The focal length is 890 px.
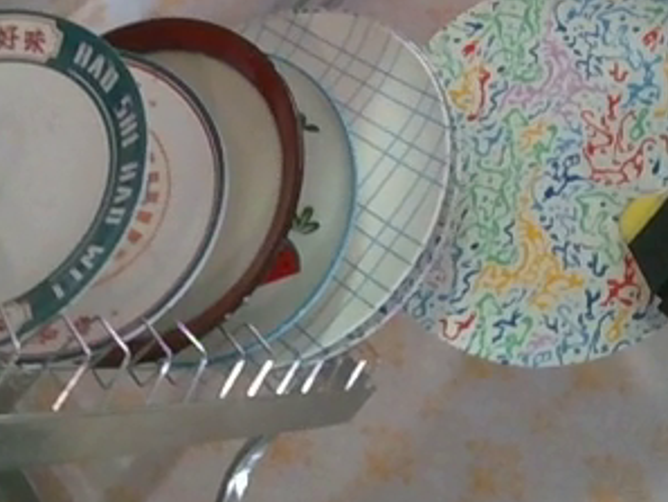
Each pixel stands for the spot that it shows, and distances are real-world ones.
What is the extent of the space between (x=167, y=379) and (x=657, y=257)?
264 millimetres

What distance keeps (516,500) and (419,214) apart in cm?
30.1

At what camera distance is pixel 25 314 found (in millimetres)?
376

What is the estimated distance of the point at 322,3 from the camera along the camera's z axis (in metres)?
0.807

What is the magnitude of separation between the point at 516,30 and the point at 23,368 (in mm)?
357

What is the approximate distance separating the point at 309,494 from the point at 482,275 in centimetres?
34.1

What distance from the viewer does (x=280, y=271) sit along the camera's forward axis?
1.698 ft

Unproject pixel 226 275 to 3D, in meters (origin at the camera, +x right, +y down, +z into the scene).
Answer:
(-0.055, 0.012, 0.457)

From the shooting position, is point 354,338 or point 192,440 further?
point 354,338

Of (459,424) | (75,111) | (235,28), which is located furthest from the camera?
(235,28)

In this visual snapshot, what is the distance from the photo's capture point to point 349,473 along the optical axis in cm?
78.6

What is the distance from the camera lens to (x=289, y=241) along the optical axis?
1.725ft

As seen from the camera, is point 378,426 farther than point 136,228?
Yes

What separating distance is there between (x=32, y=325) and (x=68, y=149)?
3.51 inches

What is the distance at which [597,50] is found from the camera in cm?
53.4

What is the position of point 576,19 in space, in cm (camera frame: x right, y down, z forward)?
(15.2, -14.5, 54.1)

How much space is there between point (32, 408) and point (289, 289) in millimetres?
164

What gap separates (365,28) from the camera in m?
0.586

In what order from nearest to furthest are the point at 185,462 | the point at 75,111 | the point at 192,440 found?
the point at 75,111 → the point at 192,440 → the point at 185,462

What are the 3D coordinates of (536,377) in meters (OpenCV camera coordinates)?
(0.162, 0.099, 0.720)

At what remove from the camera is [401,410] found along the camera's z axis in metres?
0.769

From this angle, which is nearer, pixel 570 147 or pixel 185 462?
pixel 570 147

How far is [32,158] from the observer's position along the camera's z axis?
418 millimetres
